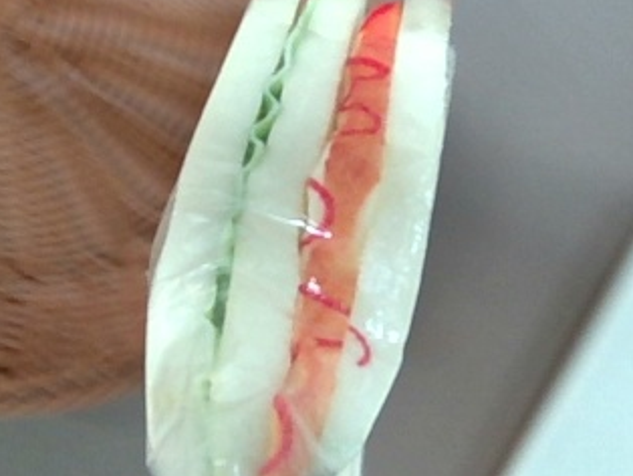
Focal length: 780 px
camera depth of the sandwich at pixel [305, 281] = 13.4 centimetres
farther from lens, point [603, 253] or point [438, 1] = Point [603, 253]
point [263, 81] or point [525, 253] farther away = Point [525, 253]
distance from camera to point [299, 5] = 17.2 centimetres
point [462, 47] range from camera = 29.4 centimetres
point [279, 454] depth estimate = 12.4 centimetres
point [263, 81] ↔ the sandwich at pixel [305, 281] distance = 4.6 centimetres
